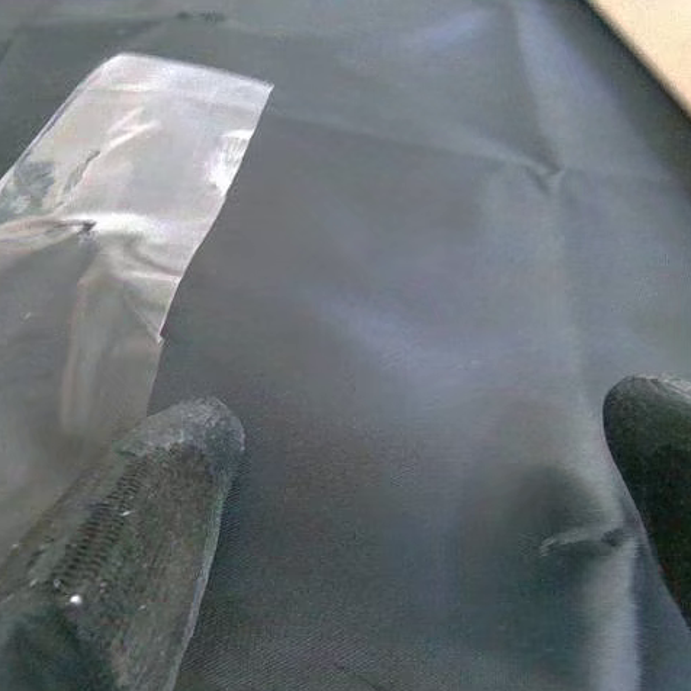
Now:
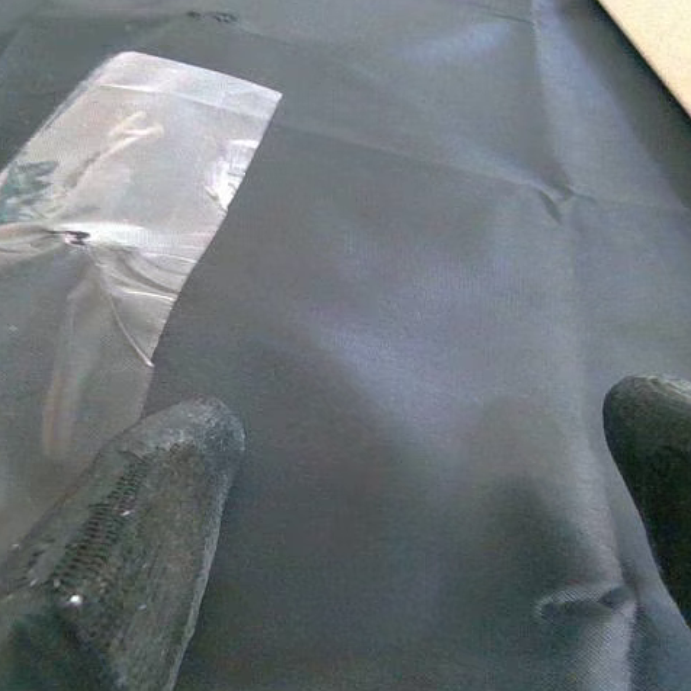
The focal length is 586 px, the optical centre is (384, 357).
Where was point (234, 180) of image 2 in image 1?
[231, 169]
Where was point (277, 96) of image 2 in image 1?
[268, 88]
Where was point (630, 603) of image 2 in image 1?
[631, 540]
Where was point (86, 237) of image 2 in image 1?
[92, 227]
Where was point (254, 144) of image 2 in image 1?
[248, 134]
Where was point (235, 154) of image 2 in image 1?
[231, 144]
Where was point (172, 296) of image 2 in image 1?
[177, 277]
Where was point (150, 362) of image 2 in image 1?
[159, 337]
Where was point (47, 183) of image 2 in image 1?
[52, 180]
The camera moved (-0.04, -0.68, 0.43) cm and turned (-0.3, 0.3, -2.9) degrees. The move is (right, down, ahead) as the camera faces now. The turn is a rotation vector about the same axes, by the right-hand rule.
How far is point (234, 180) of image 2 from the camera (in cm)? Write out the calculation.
In image 1: (231, 169)
Lens distortion: small
With the camera's turn undone = (231, 169) rotated by (0.3, -0.3, 2.9) degrees = (237, 158)
Disparity in y = 158 - 180 = -22 px
Pixels from centre = 158 - 357 = -199 px
Depth = (focal length * move down - pixels from centre * move ahead) / disparity = (586 * (-0.68) - (-199) * 0.43) / (-22) = (-398.48 - (-85.57)) / (-22) = -312.91 / (-22) = 14.2 cm
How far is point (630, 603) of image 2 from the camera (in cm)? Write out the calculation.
In image 1: (631, 540)
Lens distortion: small
With the camera's turn undone = (631, 540) rotated by (0.3, -0.3, 2.9) degrees = (618, 548)
Disparity in y = 548 - 603 = -55 px
Pixels from centre = 548 - 357 = 191 px
Depth = (focal length * move down - pixels from centre * move ahead) / disparity = (586 * (-0.68) - 191 * 0.43) / (-55) = (-398.48 - 82.13) / (-55) = -480.61 / (-55) = 8.7 cm
